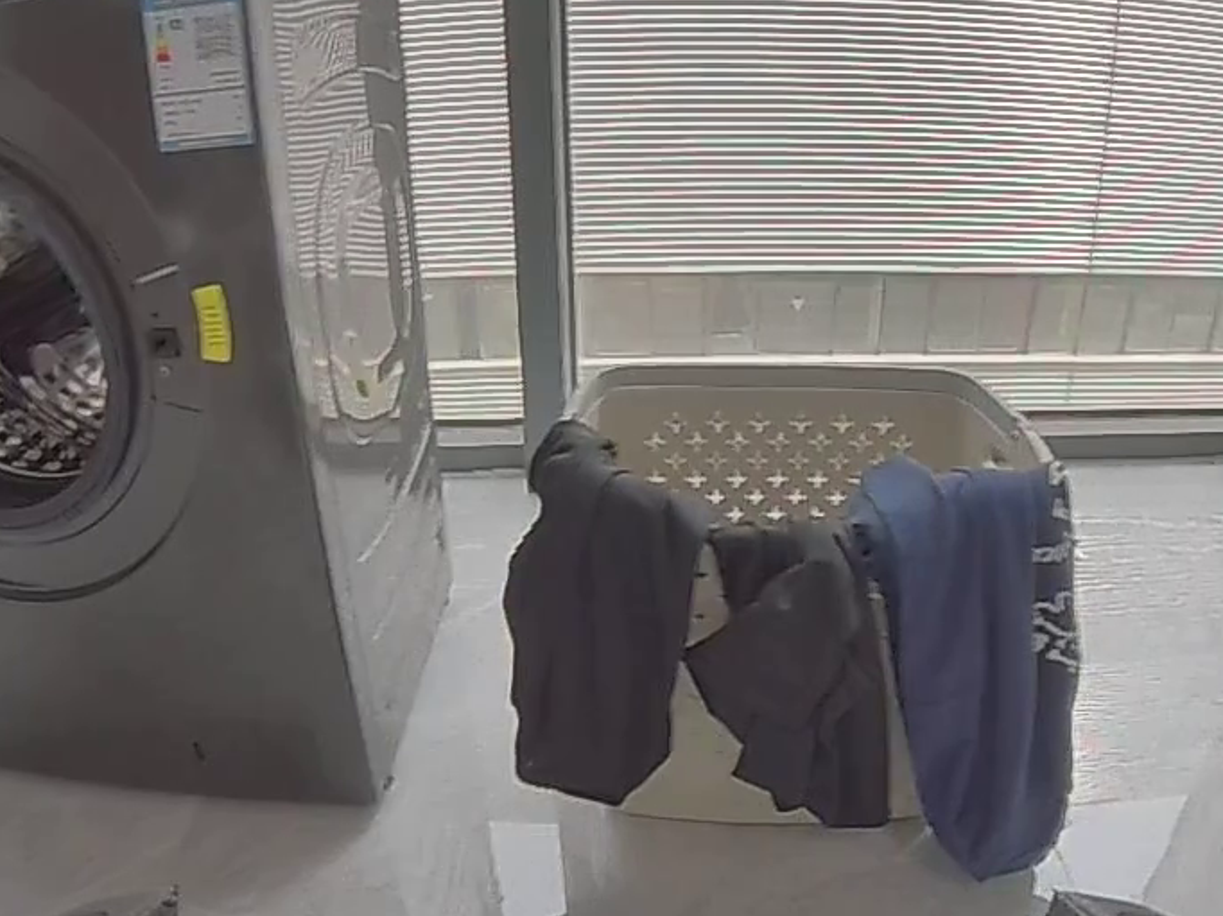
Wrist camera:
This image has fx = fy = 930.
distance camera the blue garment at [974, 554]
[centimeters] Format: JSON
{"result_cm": 61.8}
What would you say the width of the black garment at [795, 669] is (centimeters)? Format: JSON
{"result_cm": 13.9}
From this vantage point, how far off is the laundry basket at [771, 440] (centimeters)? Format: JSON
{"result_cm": 89.6}
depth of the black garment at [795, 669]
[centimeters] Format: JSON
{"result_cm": 63.7}
